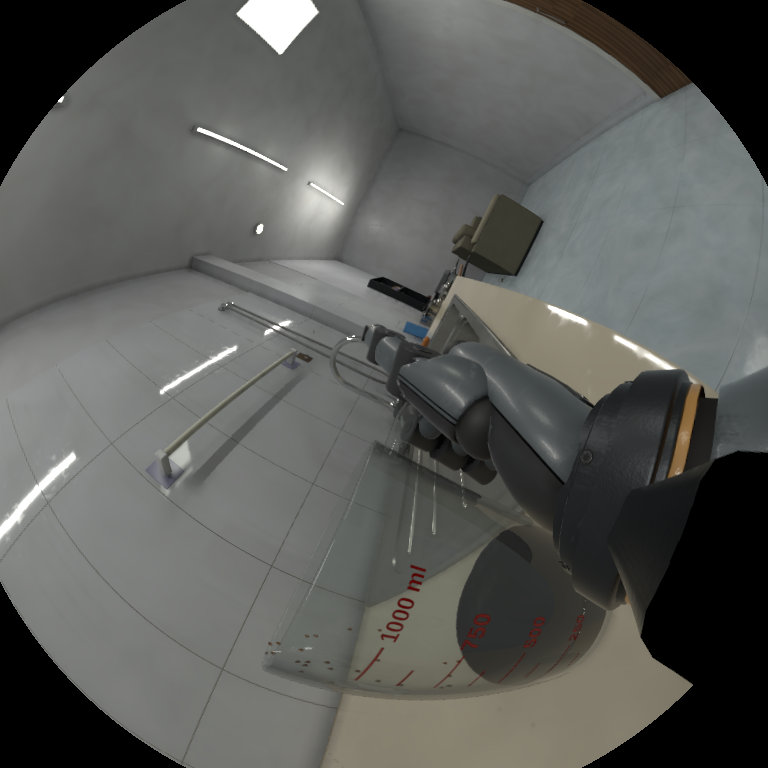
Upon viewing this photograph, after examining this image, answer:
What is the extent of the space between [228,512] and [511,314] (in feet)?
2.311

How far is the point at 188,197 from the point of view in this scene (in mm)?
1088

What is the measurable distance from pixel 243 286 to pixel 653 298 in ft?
7.787

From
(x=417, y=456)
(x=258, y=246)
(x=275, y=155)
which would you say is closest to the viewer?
(x=417, y=456)

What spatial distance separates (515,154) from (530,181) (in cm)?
80.4

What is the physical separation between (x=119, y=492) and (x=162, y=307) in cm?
104.0

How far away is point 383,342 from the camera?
0.136m

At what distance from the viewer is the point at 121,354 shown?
0.589m

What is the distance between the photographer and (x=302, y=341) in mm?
1244

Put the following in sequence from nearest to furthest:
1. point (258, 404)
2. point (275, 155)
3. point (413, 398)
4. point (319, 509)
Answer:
point (413, 398) < point (319, 509) < point (258, 404) < point (275, 155)

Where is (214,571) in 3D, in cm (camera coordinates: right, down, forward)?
(-32.0, 35.4, 32.6)

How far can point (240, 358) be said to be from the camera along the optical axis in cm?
91.1

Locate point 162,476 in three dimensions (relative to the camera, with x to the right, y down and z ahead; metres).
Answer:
(-0.503, 0.210, 0.414)

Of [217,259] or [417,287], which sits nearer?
[217,259]

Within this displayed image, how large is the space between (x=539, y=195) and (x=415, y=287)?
2.814 meters

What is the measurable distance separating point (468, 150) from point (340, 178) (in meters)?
2.554

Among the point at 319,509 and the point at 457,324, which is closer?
the point at 319,509

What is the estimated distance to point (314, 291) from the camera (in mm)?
2108

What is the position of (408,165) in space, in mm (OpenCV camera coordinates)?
(454, -4046, 3616)

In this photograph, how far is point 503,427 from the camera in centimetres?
6.9

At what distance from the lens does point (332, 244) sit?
4.040 meters

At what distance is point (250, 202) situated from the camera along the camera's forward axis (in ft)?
5.628

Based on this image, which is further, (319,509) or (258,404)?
(258,404)
